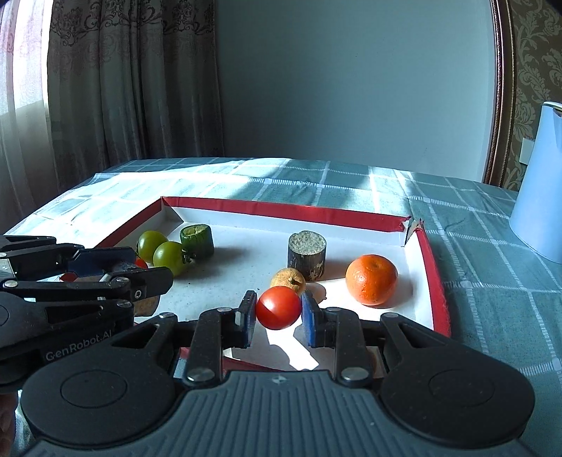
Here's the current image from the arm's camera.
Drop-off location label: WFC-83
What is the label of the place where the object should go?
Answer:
The object should go to the location labelled WFC-83.
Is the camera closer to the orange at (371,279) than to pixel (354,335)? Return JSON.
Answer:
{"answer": false}
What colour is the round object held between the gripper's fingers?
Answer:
It is red-orange.
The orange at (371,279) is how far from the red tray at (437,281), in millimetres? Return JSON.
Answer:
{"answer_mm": 56}
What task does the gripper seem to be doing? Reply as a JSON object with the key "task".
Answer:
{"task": "picking up or placing a small round object at the tray"}
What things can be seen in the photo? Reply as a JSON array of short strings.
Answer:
["tray", "round fruit-like objects", "dark cylindrical objects", "black gripper", "checked tablecloth", "curtain", "blue container"]
